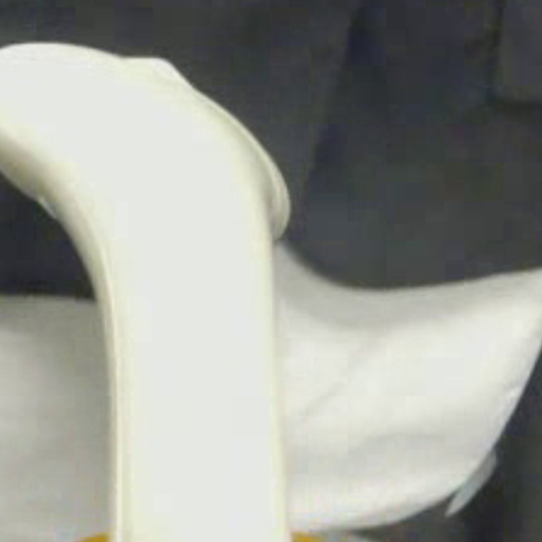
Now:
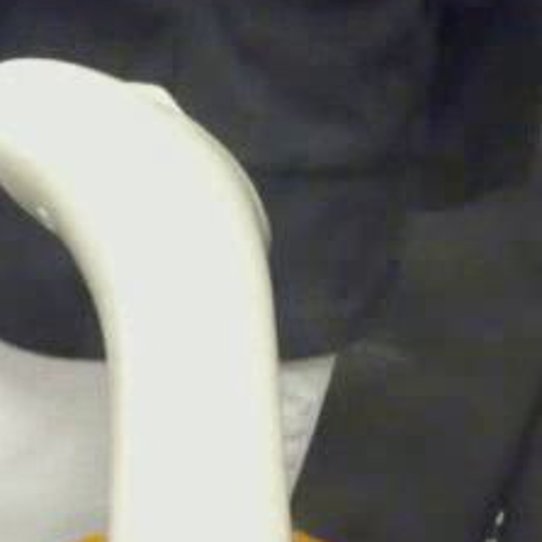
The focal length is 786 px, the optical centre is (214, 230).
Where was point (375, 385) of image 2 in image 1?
hidden
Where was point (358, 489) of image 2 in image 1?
hidden
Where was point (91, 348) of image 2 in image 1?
[420, 278]
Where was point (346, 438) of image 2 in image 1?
hidden
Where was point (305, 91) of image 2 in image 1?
out of view
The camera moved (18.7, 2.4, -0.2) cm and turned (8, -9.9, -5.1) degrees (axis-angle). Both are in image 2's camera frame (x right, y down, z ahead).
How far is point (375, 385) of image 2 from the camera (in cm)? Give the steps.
Match in image 1: hidden, so can't triangulate
Depth by eye: about 87.9 cm
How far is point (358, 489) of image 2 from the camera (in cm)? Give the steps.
Match in image 1: hidden, so can't triangulate
Depth by eye: about 94.1 cm
